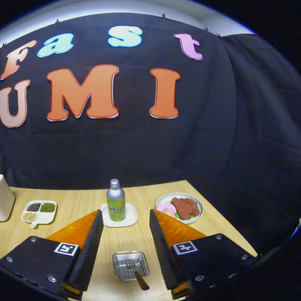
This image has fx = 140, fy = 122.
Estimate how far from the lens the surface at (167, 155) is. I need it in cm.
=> 79.4
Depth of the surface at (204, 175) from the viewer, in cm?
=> 83.5
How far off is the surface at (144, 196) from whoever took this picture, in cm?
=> 61.4
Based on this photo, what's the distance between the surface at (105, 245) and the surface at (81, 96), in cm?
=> 72.7
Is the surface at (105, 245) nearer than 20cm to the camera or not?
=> Nope.
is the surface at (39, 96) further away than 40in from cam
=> Nope.
